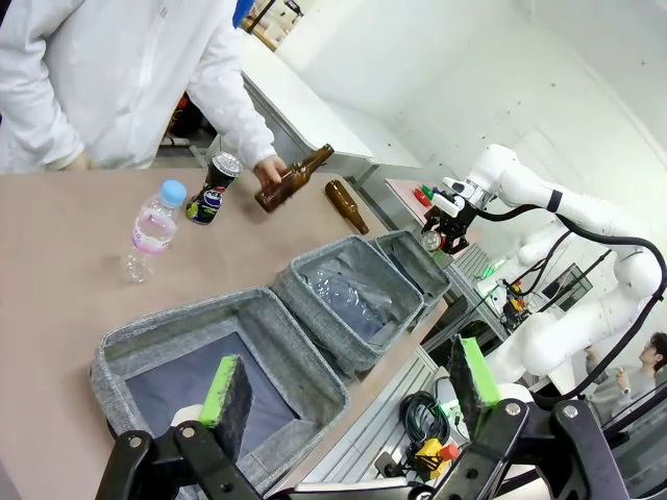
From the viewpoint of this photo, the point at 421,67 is two hundred ninety centimetres away.
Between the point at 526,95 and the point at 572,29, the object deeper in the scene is the point at 526,95.
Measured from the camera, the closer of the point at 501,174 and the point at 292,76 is the point at 501,174.
